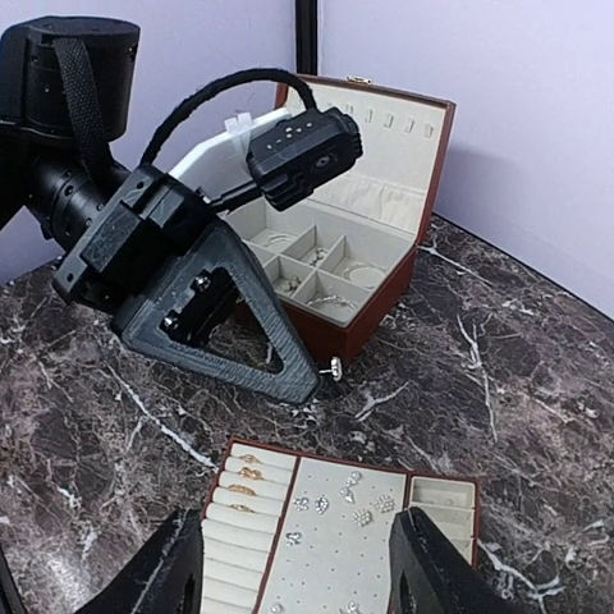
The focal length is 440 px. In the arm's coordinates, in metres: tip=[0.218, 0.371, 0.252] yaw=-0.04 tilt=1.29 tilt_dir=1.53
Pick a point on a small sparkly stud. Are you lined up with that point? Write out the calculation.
Small sparkly stud: at (362, 517)
Spot straight below the gripper: below the image
Error right in the image ≈ 0.050 m
Error up in the image ≈ 0.085 m
Image right, in the arm's axes = (cos(yaw), sin(yaw)) = (cos(-0.04), sin(-0.04)) = (0.999, -0.040)
Image up, in the arm's axes = (-sin(yaw), cos(yaw)) = (0.040, 0.999)
Move = error right * image right + error up * image up = 0.050 * (0.999, -0.040) + 0.085 * (0.040, 0.999) = (0.053, 0.083) m
New position = tip + move = (0.218, 0.371) + (0.053, 0.083) = (0.271, 0.454) m
Length of the move = sqrt(0.053^2 + 0.083^2) = 0.098 m
Lined up (within 0.02 m)? 0.098 >= 0.02, so no
